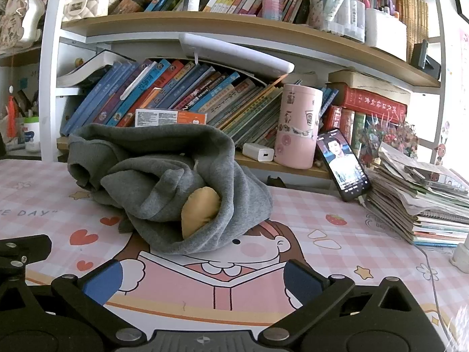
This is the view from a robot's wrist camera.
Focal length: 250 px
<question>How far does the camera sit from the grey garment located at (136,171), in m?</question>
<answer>Depth: 0.280 m.</answer>
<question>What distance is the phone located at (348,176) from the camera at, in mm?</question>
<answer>The phone located at (348,176) sits about 455 mm away.</answer>
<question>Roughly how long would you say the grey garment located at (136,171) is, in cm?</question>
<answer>Estimated 24.9 cm.</answer>
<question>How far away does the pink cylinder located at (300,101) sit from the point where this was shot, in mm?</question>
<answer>The depth is 424 mm.</answer>
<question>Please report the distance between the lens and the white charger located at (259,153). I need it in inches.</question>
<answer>19.0 in or so.</answer>
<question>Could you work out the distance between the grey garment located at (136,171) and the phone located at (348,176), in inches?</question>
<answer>Just about 16.5 in.</answer>
